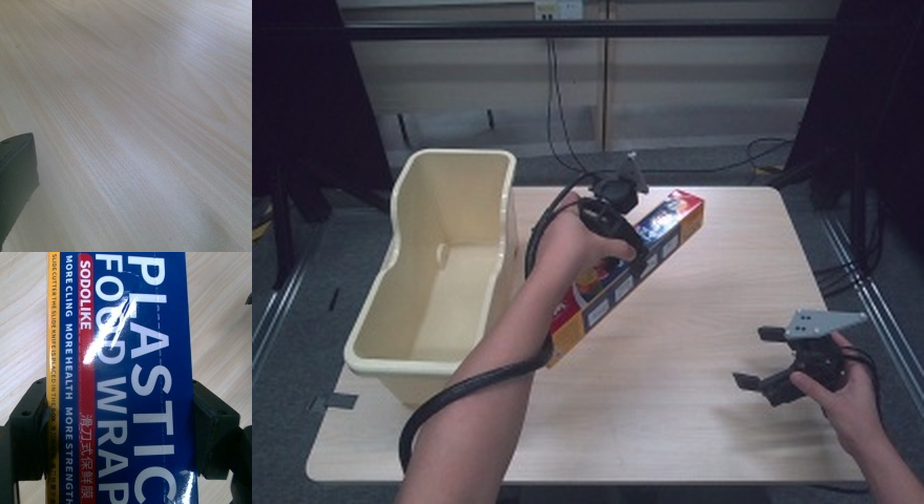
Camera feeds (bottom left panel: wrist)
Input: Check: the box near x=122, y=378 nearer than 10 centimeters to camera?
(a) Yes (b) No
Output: a
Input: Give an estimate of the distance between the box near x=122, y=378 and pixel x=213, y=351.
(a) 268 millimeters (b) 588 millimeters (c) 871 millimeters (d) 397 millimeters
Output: a
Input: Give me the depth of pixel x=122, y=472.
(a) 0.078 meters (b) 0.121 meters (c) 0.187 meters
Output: a
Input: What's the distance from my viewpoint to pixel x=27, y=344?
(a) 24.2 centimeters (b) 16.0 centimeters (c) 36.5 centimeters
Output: a
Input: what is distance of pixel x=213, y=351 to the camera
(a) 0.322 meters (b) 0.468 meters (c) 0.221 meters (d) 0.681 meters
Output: a
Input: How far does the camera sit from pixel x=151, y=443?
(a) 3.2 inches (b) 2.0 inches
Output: a
